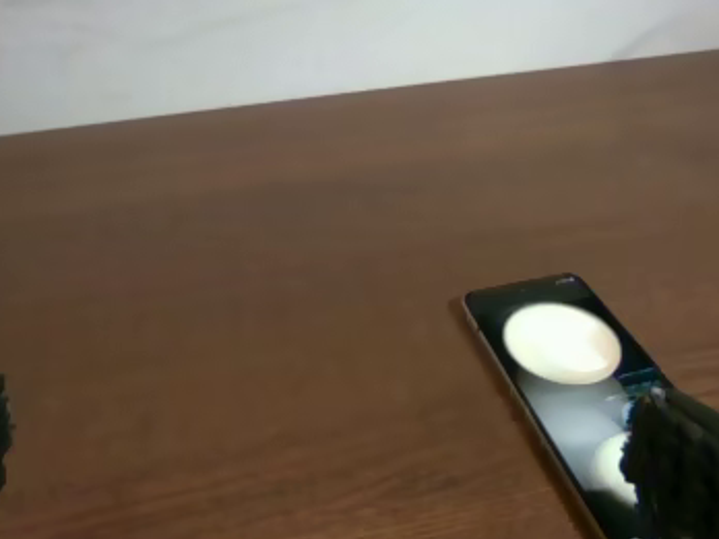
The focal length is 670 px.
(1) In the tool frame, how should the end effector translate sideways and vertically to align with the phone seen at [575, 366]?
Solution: Right 11.7cm, then down 14.8cm
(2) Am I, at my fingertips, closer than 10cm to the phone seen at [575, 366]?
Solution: No
